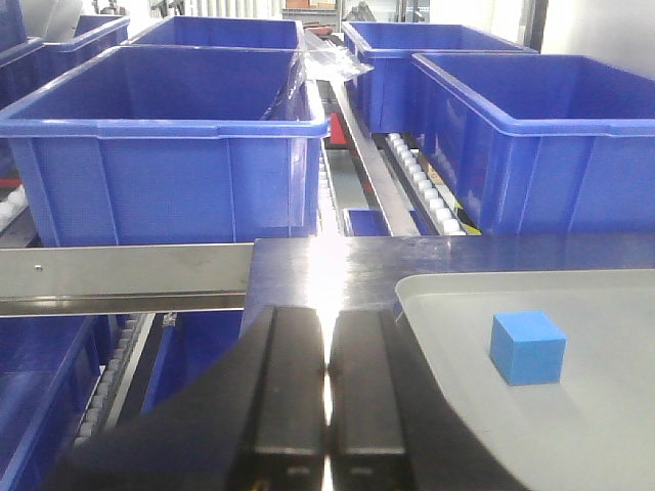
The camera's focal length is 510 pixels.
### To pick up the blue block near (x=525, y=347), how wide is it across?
4.7 cm.

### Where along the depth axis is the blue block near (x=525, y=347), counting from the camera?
31.9 cm.

